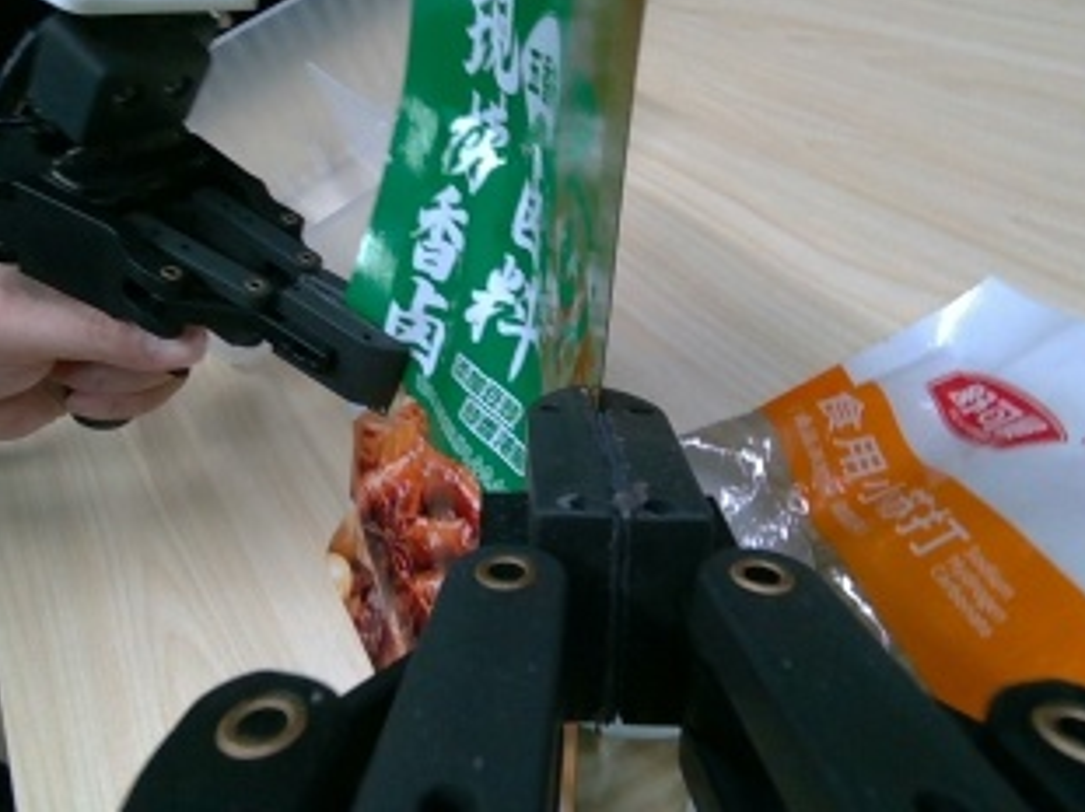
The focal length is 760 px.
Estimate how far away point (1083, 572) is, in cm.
16.0
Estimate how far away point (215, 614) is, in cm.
29.0
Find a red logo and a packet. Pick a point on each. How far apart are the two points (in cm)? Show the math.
Red logo: pixel (995, 418), depth ≈ 21.9 cm
Packet: pixel (1002, 470), depth ≈ 19.6 cm
Difference across the image ≈ 1.8 cm
Depth difference = 21.9 - 19.6 = 2.3 cm
Straight-line distance = sqrt(difference across the image^2 + depth difference^2) = sqrt(1.8^2 + 2.3^2) = 2.9 cm
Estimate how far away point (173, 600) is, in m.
0.30
